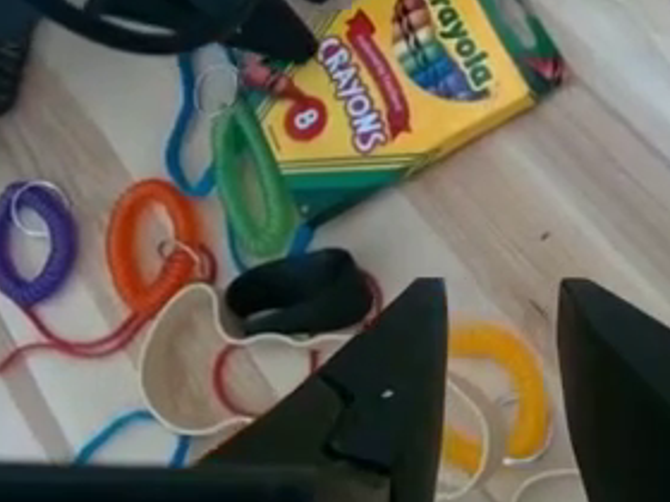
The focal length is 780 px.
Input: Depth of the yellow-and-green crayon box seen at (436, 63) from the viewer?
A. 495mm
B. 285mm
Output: B
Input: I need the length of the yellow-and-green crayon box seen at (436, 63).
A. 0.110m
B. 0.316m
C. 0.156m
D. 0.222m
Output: A
